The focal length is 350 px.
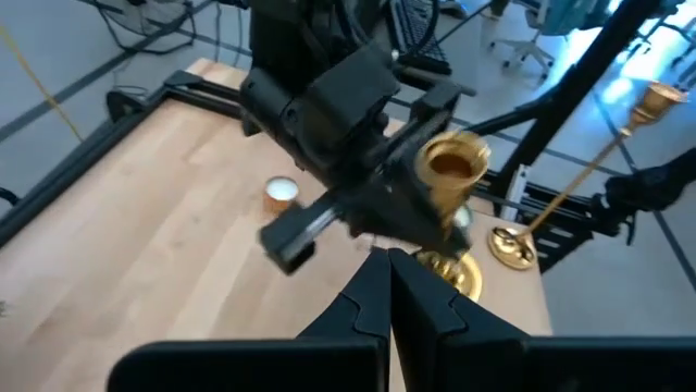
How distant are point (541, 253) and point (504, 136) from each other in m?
2.005

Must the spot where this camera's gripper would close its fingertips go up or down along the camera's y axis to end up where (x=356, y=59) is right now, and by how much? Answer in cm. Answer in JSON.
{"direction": "up", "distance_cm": 10.0}

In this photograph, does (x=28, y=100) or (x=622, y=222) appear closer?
(x=622, y=222)

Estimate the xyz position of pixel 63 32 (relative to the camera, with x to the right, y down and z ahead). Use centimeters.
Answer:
(-187.4, -109.3, 227.6)

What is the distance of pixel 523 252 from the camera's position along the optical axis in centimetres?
45.6

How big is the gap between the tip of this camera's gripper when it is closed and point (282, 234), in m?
0.114

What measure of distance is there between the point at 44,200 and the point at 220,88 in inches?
15.62

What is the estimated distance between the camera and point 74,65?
2094 millimetres

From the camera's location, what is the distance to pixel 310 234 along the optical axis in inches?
8.74

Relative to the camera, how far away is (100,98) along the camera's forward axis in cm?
196.3

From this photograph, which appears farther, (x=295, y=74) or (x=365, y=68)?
(x=295, y=74)

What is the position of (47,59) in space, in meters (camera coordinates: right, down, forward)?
(-1.809, -0.836, 2.079)

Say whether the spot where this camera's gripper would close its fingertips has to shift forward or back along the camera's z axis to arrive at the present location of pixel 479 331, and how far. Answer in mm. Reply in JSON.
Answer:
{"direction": "back", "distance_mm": 50}

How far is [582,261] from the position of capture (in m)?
1.898

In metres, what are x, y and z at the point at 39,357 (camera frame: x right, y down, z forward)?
(-0.354, 0.180, 0.397)

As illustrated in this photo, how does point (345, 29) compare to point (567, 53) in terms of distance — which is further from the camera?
point (567, 53)

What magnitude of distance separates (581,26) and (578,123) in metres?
0.931

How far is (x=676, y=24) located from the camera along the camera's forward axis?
3897mm

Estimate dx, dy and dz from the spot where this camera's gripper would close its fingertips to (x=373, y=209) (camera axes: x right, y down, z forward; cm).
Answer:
(0.5, -1.3, 12.1)

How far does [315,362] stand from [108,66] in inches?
107.92

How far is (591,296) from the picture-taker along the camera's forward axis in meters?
1.748

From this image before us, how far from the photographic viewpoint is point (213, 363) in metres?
0.036

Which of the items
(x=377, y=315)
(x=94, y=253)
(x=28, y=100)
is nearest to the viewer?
(x=377, y=315)

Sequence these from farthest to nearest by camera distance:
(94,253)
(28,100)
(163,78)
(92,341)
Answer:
1. (163,78)
2. (28,100)
3. (94,253)
4. (92,341)

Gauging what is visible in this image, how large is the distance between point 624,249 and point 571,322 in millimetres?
764

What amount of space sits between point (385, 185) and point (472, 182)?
0.069 metres

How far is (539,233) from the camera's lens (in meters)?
0.787
